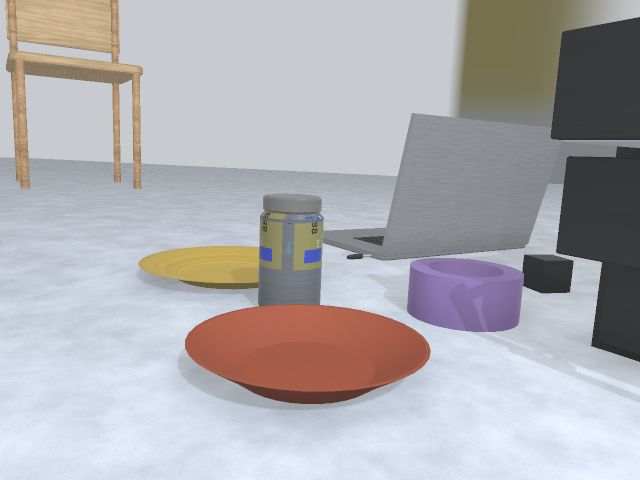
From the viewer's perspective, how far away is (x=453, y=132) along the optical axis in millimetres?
771

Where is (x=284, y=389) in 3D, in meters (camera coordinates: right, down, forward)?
(-0.020, 0.084, 0.292)

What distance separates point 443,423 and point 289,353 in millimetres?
134

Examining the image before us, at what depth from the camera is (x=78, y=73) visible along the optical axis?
2.009 meters

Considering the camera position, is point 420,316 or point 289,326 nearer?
point 289,326

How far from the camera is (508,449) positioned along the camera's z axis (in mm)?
286

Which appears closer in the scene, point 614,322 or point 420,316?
point 614,322

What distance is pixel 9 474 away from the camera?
24.6 centimetres

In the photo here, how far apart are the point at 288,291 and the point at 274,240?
50mm

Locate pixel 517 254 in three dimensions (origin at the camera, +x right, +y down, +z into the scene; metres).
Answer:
(0.344, 0.025, 0.908)

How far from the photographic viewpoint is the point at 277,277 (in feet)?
1.619

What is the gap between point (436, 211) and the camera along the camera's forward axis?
2.682 ft

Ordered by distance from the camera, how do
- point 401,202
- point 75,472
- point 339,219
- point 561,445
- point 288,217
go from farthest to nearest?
point 339,219
point 401,202
point 288,217
point 561,445
point 75,472

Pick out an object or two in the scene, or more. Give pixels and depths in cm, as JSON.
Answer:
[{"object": "plate", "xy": [307, 351], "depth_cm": 40.6}]

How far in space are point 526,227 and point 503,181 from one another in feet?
0.439

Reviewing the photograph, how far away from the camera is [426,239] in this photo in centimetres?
83.1

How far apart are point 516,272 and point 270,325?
10.06 inches

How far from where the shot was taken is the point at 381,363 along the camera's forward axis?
0.382 meters
